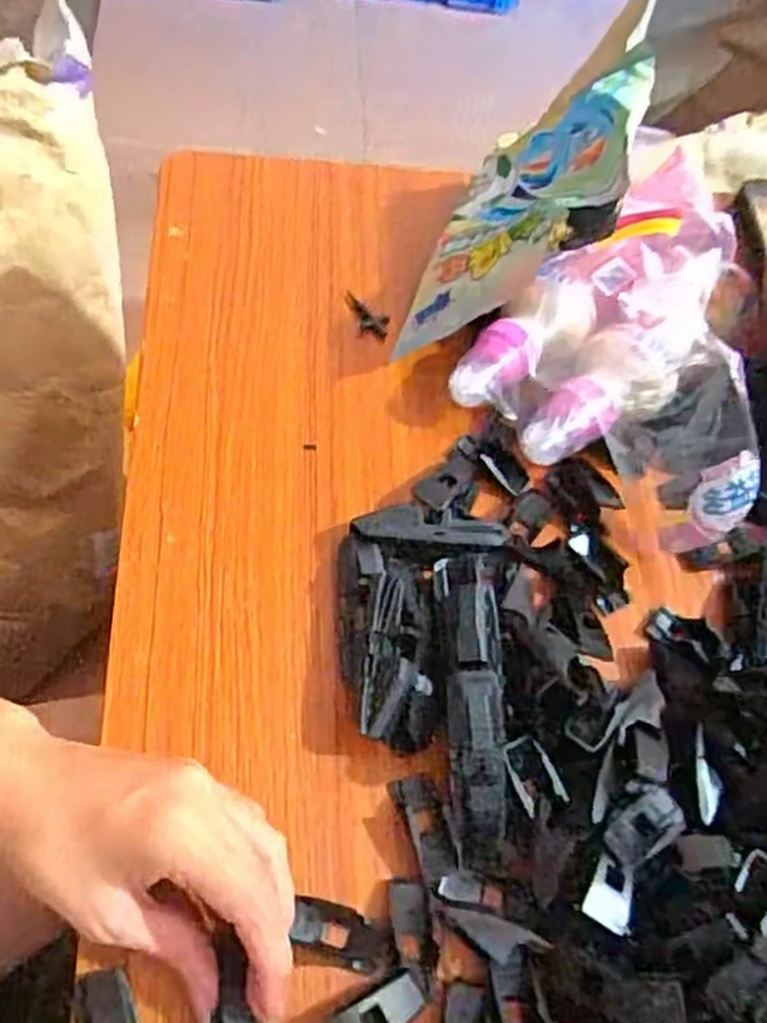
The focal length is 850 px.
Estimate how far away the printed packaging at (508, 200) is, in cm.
44.1
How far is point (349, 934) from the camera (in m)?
0.32
